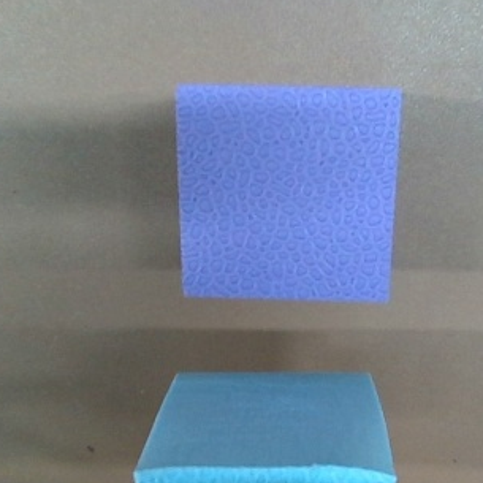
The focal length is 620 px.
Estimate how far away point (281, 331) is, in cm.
23.9
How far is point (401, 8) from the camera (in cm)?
20.1
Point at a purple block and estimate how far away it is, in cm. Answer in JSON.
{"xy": [284, 167], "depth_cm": 16.0}
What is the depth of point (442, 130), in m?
0.213
